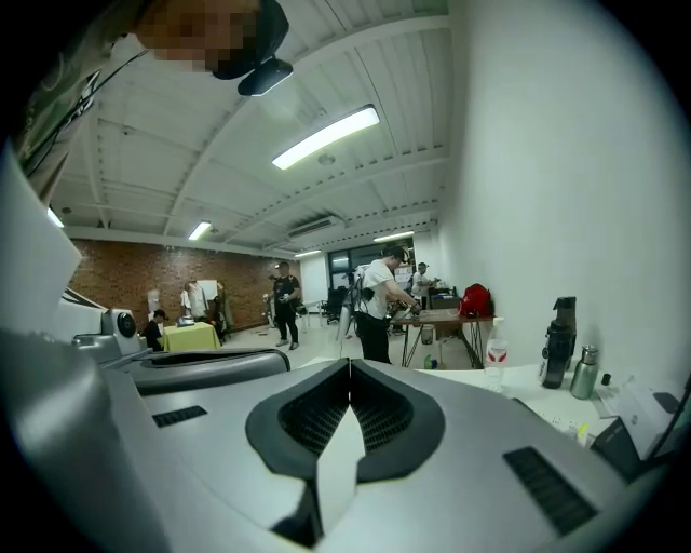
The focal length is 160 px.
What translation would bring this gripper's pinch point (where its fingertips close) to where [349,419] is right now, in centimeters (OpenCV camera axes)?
(0.7, 32.9, 25.9)

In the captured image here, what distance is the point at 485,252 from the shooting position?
1.352 m

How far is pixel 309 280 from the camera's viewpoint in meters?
5.229

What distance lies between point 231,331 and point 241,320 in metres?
0.441

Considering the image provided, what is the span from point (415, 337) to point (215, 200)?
15.612ft

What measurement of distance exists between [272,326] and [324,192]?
4190 mm

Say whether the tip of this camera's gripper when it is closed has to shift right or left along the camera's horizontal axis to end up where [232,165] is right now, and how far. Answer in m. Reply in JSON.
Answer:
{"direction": "left", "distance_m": 1.673}

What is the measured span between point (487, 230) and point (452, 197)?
139.2cm

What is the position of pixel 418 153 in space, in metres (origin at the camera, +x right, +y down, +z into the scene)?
(1.001, -1.838, 1.906)

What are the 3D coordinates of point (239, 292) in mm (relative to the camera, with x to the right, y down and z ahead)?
(-3346, 359, 4378)

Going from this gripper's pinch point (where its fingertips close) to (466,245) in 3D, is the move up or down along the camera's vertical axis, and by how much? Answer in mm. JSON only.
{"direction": "up", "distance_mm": 536}

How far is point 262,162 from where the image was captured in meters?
1.868

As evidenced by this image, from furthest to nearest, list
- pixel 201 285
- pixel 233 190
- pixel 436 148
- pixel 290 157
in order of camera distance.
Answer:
pixel 201 285, pixel 233 190, pixel 436 148, pixel 290 157

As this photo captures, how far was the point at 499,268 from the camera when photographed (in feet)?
3.534

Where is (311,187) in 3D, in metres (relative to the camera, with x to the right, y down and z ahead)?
(-0.693, -1.701, 2.694)

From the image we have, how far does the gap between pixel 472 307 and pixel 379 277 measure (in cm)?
93.7

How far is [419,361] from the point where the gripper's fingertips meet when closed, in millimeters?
2462

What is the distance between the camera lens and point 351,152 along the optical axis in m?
1.950

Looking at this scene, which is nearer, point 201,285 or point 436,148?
point 436,148

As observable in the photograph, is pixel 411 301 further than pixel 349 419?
Yes

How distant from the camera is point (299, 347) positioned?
3.085 m

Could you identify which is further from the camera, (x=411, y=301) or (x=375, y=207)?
(x=375, y=207)

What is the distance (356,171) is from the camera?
2323mm

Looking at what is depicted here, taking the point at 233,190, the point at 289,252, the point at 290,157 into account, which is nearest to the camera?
the point at 290,157

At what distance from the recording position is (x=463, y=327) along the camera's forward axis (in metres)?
2.416

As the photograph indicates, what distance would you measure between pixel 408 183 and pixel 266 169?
2520 millimetres

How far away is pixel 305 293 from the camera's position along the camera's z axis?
5281 millimetres
